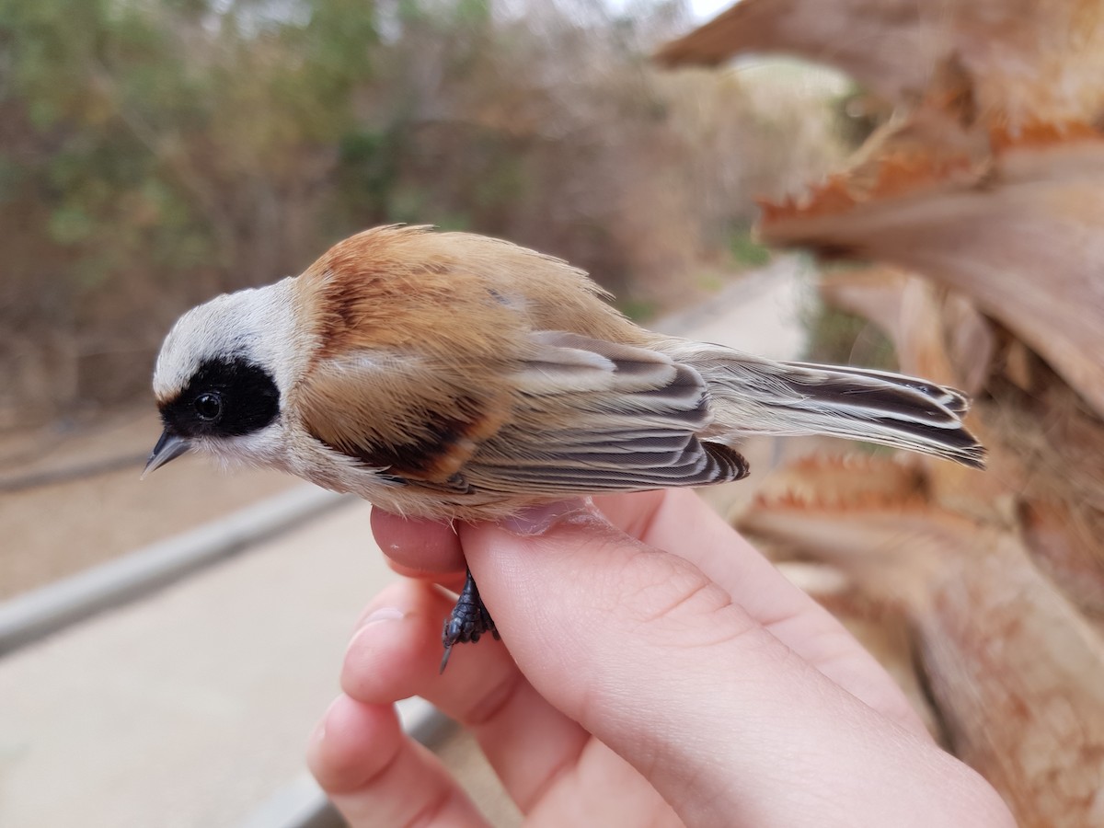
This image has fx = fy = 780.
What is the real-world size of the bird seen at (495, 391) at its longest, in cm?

around 10.5 cm

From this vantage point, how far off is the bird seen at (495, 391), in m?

around 0.095 m

